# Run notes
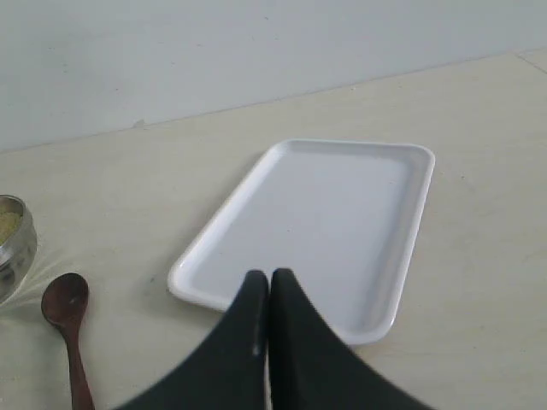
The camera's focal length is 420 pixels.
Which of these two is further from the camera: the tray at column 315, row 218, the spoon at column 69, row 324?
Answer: The tray.
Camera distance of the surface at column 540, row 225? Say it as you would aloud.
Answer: Thirty-six centimetres.
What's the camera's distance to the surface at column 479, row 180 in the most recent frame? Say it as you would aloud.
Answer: Forty-two centimetres.
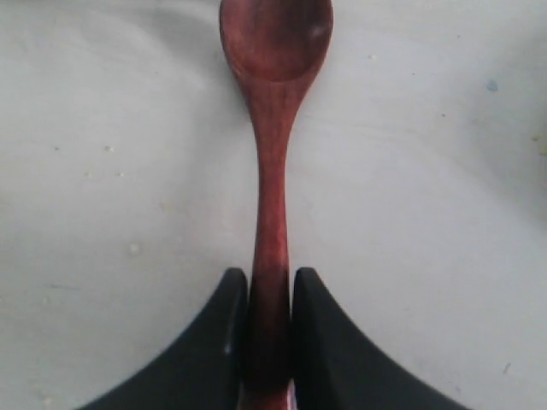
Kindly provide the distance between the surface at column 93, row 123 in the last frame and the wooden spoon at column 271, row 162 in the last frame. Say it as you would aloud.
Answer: Eight centimetres.
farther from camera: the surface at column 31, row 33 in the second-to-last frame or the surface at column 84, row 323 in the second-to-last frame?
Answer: The surface at column 31, row 33 in the second-to-last frame.
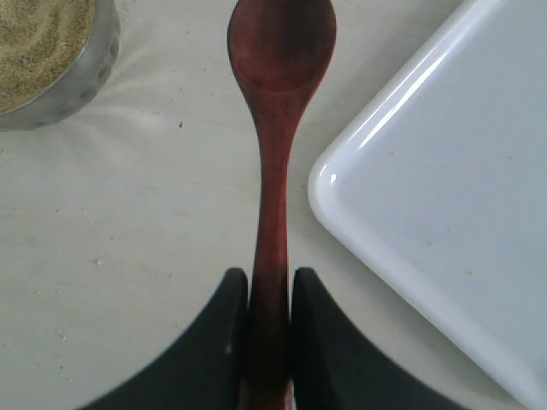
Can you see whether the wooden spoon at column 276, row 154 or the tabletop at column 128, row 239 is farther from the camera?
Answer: The tabletop.
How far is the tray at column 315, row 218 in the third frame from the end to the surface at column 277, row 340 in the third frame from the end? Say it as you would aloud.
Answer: Thirty-three centimetres.
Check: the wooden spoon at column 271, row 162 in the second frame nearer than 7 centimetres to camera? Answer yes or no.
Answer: No.
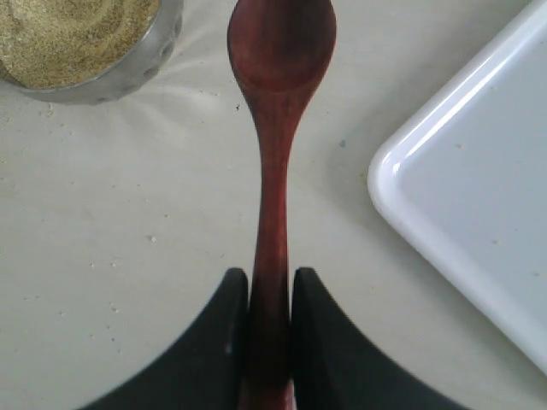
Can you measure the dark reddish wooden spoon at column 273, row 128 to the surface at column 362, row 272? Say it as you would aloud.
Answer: Sixteen centimetres.
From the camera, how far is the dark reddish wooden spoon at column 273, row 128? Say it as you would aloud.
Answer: Twelve centimetres.
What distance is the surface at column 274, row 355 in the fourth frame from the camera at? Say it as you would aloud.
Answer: Nine centimetres.
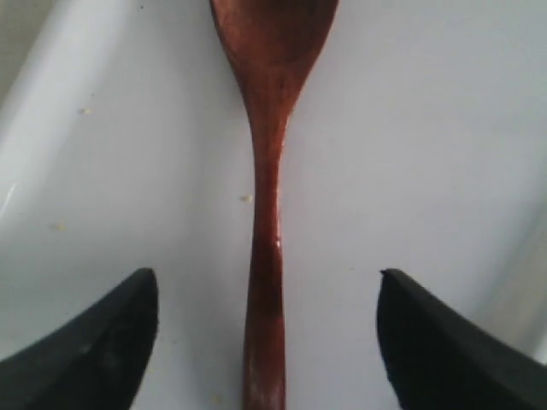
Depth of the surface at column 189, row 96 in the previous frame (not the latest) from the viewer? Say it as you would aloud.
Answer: Thirty centimetres.
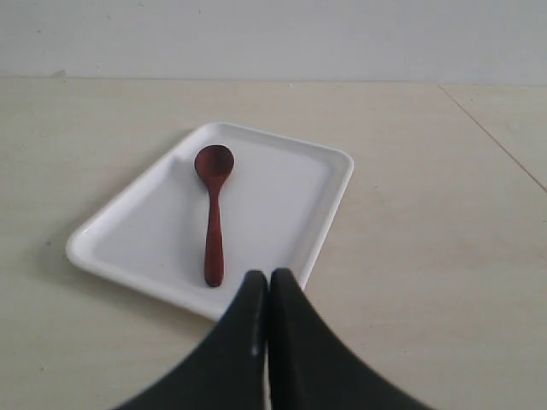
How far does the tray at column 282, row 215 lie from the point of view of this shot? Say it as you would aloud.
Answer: Forty-one centimetres.
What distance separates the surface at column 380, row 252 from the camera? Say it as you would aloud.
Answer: Thirty-eight centimetres.
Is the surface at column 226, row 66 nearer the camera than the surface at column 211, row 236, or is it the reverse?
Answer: The surface at column 211, row 236.
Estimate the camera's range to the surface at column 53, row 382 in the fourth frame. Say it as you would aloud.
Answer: Twenty-eight centimetres.
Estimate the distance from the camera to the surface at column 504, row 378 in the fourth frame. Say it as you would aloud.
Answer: Twenty-three centimetres.
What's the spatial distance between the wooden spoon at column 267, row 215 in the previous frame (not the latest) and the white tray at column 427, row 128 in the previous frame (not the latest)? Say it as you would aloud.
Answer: Six centimetres.
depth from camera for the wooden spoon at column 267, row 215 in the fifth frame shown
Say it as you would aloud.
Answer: Fourteen centimetres.
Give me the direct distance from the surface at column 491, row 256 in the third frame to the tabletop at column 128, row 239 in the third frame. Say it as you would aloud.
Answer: Twenty-three centimetres.
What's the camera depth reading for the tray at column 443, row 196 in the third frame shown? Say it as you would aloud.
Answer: Twenty-six centimetres.
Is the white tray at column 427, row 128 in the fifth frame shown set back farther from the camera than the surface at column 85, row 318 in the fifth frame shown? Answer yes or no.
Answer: Yes.
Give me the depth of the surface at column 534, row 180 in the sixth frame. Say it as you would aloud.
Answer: Forty-eight centimetres.
